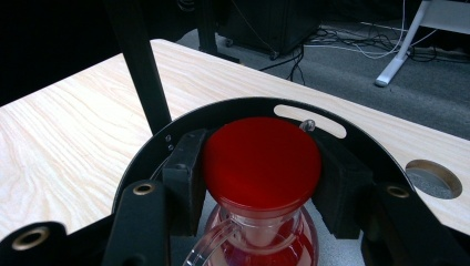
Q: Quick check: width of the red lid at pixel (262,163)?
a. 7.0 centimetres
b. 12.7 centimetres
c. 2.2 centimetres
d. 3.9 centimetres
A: d
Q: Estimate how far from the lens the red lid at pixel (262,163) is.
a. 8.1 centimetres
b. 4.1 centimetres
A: a
